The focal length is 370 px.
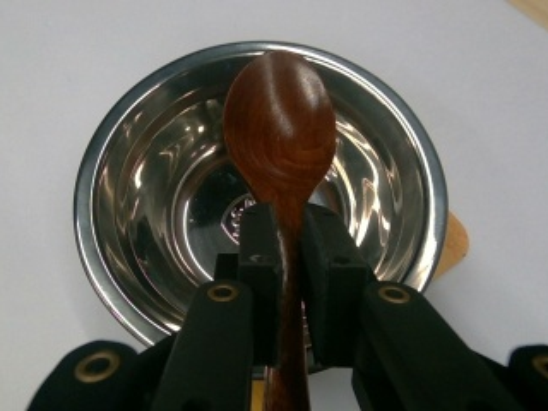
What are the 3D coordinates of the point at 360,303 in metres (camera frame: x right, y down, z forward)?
(0.017, 0.019, 0.073)

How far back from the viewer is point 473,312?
0.569 ft

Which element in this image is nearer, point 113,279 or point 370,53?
point 113,279

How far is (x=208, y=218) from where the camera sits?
0.589ft

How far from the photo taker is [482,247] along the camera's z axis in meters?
0.186

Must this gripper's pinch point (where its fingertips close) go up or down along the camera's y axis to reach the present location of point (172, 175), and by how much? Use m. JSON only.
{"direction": "up", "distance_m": 0.021}

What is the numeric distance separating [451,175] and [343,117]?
7.2 cm

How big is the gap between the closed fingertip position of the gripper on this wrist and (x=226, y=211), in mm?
73

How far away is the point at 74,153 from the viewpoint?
19.7cm

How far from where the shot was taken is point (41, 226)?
18.0cm

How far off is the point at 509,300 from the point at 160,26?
24.8cm

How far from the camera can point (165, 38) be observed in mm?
231

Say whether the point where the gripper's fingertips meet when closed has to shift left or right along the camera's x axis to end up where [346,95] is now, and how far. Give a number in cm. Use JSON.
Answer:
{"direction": "right", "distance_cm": 3.0}

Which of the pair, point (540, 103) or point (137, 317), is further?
point (540, 103)

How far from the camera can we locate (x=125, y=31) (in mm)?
232

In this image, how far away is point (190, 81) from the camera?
0.162 m

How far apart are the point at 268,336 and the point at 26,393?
0.139m

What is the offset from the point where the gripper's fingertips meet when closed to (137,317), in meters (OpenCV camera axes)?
(-0.045, 0.030, 0.005)

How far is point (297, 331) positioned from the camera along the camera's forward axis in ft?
0.284

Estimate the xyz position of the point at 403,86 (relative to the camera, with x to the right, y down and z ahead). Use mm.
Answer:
(75, -70, 223)

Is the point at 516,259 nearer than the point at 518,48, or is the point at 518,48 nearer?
the point at 516,259

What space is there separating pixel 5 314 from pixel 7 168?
0.258 feet

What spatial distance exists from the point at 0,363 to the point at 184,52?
0.191 metres

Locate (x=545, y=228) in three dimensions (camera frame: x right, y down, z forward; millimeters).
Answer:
(133, 11, 191)

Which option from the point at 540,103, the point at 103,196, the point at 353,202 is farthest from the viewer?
the point at 540,103

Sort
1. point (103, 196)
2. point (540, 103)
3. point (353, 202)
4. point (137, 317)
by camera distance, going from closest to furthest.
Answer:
point (137, 317)
point (103, 196)
point (353, 202)
point (540, 103)

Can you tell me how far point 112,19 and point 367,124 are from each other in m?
0.184
